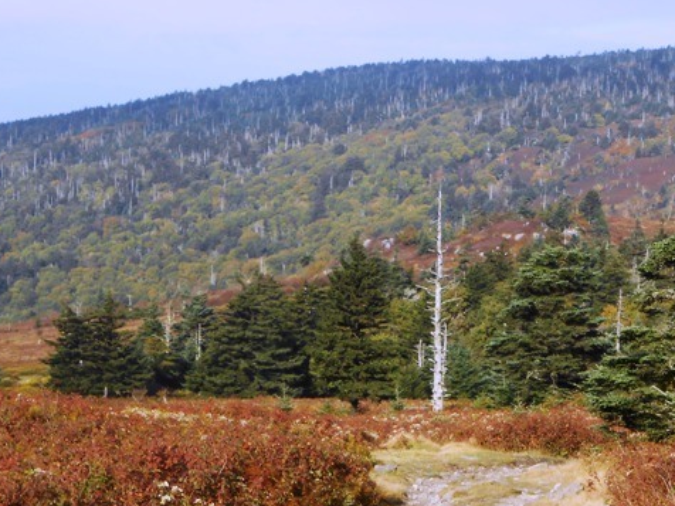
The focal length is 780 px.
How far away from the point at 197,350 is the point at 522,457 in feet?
179

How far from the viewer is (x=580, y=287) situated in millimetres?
30974

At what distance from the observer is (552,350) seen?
29961 mm

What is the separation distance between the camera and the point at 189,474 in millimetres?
10309

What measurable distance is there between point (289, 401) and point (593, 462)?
22.0 meters

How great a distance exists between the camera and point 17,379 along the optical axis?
70.0 m

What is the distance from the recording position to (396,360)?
1502 inches

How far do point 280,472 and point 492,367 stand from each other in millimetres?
26768

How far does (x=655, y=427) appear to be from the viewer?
51.2ft

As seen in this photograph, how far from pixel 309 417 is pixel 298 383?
118 ft

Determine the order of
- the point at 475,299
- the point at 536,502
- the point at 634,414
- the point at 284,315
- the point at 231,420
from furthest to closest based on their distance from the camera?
1. the point at 475,299
2. the point at 284,315
3. the point at 231,420
4. the point at 634,414
5. the point at 536,502

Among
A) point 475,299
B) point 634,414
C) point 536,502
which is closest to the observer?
point 536,502

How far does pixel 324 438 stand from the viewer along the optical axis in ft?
48.4

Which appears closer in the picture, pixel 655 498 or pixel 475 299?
pixel 655 498

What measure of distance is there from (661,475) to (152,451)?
6967 mm

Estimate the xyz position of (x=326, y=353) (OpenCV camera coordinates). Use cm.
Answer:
(-50, 474, 3656)

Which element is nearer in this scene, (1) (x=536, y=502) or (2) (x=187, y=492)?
(2) (x=187, y=492)

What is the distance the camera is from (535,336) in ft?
98.5

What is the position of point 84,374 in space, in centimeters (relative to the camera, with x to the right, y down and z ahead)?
(-1802, 871, 5582)

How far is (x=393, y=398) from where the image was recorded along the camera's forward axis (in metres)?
42.3

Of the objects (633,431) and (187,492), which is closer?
(187,492)

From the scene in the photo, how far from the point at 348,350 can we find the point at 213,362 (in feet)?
78.8

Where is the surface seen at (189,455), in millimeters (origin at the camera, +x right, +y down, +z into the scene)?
(-2048, 2809, 10790)
